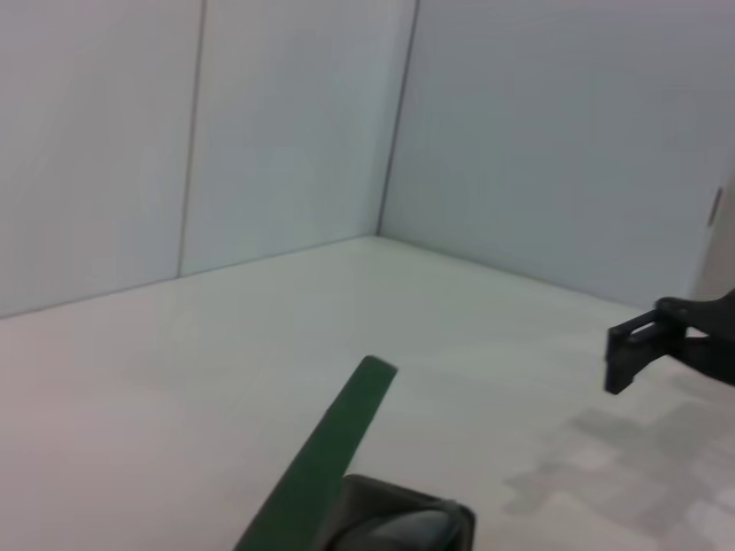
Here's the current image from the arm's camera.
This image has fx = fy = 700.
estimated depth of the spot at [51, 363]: 428 millimetres
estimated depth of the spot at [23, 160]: 445 millimetres
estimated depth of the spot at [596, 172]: 806 millimetres
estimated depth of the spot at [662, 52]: 759 millimetres
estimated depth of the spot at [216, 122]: 589 millimetres
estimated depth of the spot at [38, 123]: 446 millimetres
